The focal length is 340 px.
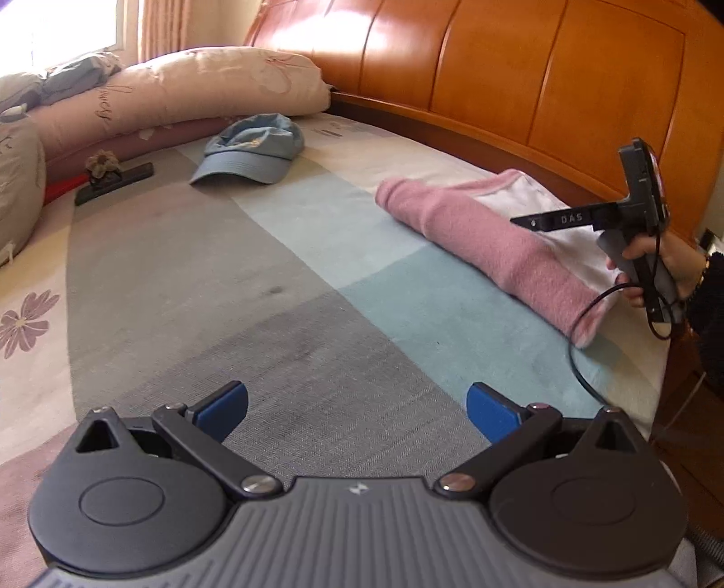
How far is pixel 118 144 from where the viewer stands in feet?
1.686

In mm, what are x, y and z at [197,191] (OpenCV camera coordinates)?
(-233, -166, 430)

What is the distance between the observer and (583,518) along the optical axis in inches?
1.69

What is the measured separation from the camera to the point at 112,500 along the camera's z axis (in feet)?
0.147

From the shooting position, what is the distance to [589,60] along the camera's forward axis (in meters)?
0.378

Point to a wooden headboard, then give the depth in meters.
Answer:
(521, 82), 0.496 meters

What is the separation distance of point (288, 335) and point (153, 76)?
70.8 cm

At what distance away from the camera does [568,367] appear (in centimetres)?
24.0

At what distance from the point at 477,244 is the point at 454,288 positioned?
4.9 cm

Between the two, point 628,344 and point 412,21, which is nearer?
point 628,344

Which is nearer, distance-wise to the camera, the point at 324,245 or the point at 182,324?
the point at 182,324

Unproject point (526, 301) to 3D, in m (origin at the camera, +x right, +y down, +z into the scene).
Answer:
(0.152, -0.004, 0.280)

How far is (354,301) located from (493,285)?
13.8cm

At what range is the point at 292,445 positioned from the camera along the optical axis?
0.187m

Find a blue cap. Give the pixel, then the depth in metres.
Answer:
(254, 149), 0.469 metres

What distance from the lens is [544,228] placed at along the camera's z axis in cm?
28.1

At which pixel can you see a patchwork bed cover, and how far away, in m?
(254,281), 0.293 m

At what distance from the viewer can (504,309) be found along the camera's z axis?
11.31 inches

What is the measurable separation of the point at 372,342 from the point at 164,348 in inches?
6.33

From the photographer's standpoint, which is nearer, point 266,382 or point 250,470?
point 250,470
